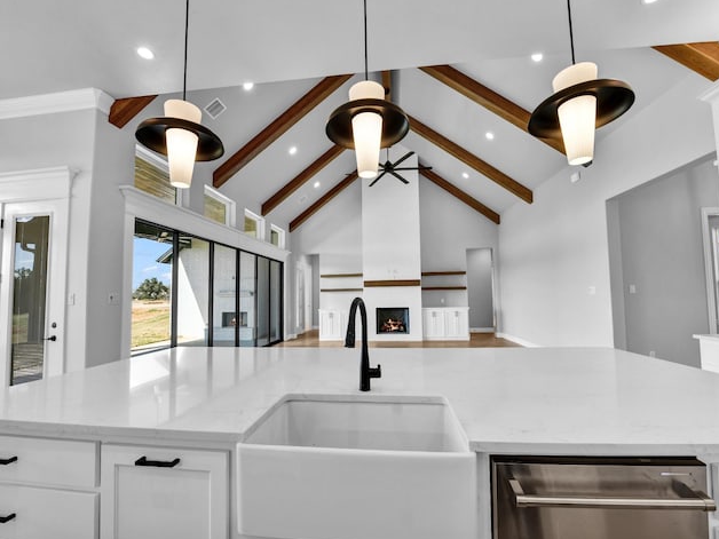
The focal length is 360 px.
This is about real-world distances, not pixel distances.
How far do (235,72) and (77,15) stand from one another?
1.00m

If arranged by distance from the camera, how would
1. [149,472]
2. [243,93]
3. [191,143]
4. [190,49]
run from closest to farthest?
[149,472] < [191,143] < [190,49] < [243,93]

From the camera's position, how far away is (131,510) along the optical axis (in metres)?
0.83

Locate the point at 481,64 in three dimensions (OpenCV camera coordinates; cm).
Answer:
(145, -244, 434)

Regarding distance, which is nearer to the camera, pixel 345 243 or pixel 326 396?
pixel 326 396

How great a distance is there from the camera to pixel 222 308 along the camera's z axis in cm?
567

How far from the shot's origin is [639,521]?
2.28 feet

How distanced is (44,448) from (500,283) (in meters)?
8.93

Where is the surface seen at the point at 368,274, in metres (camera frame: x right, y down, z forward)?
(0.19, 0.10, 8.06)

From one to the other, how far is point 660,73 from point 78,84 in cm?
503

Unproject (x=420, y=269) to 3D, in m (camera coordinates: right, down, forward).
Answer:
(1.42, 0.00, 8.43)

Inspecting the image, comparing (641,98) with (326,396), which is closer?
(326,396)

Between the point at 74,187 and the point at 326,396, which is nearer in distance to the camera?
the point at 326,396

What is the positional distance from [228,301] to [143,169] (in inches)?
97.8

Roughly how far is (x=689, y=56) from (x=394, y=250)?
5.69 metres

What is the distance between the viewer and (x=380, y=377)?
1.21 m

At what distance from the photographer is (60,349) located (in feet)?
9.82

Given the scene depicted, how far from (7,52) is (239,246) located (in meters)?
3.83

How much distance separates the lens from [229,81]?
116 inches

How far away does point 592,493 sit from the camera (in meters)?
0.71

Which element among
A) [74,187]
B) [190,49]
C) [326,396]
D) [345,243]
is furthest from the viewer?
[345,243]

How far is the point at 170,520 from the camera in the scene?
0.81 metres

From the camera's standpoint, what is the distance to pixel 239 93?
14.7ft
